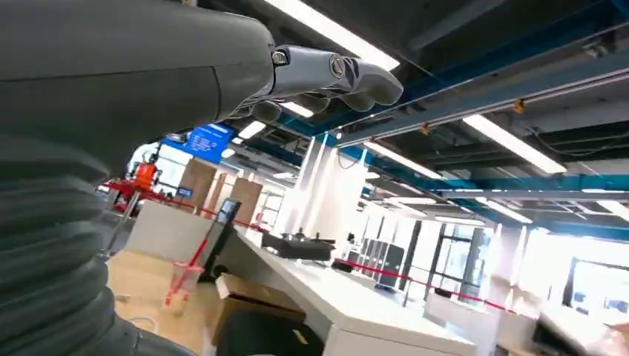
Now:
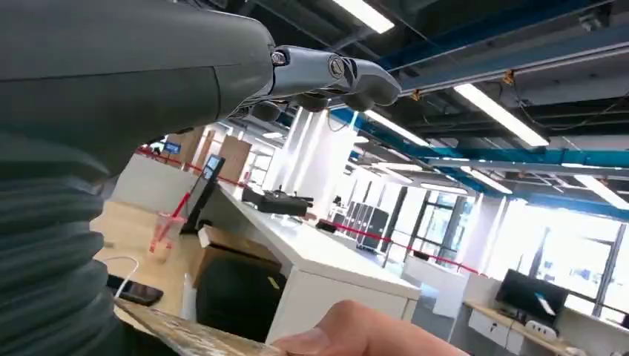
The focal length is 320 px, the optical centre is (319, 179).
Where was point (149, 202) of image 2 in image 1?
[163, 249]
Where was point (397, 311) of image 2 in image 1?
out of view
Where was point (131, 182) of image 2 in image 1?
[146, 229]
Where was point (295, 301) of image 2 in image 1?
out of view
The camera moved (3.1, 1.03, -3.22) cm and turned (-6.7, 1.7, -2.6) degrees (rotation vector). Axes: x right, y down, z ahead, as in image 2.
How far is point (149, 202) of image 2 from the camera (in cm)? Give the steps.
Match in image 1: (163, 249)
Lens distortion: small
Without the rotation = (163, 249) rotated by (6.7, -1.7, 2.6) degrees = (152, 204)
Disparity in x = 152 − 149 = 3 px, too small to triangulate
Depth by eye ≈ 151.0 cm
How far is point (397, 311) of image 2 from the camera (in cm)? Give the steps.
Match in image 1: out of view, so can't triangulate
Depth by eye ≈ 43.6 cm
